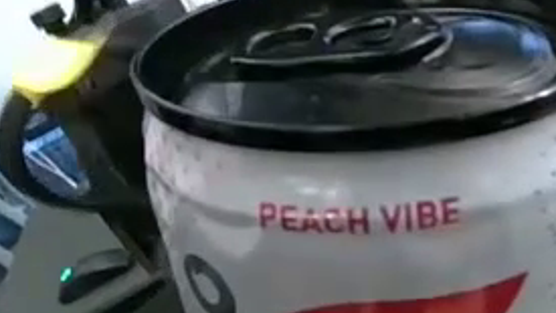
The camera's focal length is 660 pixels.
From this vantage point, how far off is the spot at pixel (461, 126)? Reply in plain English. From the lens, the spot at pixel (461, 126) is about 2.3 in away.
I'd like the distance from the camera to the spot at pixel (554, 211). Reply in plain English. The range from the camera to the spot at pixel (554, 211) is 2.4 in.
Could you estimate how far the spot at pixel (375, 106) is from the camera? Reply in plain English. Measured from the camera, the spot at pixel (375, 106) is 2.6 in away.
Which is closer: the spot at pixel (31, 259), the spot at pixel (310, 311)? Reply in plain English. Between the spot at pixel (310, 311) and the spot at pixel (31, 259), the nearer to the camera turns out to be the spot at pixel (310, 311).
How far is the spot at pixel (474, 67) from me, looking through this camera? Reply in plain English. The camera sees the spot at pixel (474, 67) at a depth of 2.8 in.
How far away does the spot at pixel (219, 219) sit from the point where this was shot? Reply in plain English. The spot at pixel (219, 219) is at a depth of 2.6 in.
